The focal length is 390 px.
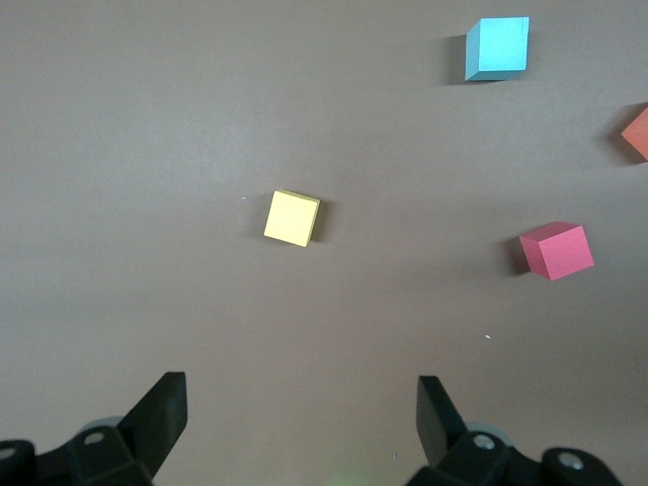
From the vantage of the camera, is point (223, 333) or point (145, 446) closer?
point (145, 446)

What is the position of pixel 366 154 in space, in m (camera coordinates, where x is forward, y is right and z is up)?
(0.574, 0.057, 0.136)

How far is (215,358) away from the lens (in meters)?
0.641

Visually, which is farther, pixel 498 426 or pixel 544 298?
pixel 498 426

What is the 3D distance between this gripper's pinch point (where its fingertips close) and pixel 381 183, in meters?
0.453

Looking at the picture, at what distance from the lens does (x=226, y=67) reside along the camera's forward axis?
22.01 inches

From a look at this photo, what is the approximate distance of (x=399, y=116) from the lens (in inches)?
22.12

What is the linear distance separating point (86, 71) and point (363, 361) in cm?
60.6

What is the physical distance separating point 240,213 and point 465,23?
0.415 meters

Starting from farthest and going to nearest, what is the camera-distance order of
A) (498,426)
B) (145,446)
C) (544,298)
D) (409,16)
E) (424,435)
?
1. (498,426)
2. (544,298)
3. (409,16)
4. (424,435)
5. (145,446)

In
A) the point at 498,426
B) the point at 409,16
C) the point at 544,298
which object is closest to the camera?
the point at 409,16

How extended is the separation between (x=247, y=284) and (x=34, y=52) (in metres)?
0.456

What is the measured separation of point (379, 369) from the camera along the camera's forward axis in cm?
63.2

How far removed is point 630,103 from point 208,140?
23.75 inches

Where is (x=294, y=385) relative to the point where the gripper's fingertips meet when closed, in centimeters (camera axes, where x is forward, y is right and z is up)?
(47.9, -4.4, -16.4)

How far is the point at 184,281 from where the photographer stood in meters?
0.619

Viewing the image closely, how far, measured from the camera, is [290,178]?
0.584 m

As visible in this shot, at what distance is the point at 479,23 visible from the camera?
1.585 feet

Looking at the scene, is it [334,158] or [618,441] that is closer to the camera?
[334,158]

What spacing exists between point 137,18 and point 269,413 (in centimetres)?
63.5

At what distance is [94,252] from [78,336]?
5.85 inches

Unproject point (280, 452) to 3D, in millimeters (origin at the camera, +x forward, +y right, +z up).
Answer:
(666, -79, -349)

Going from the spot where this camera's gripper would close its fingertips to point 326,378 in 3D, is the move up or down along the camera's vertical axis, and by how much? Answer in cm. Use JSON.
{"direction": "down", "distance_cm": 15.1}

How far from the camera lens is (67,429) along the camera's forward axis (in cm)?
67.5

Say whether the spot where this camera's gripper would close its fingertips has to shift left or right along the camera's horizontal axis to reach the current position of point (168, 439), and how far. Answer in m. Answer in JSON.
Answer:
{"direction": "left", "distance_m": 0.044}

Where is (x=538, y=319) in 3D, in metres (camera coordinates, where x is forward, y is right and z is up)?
(0.606, 0.328, -0.112)

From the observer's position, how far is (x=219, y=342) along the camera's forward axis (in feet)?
2.084
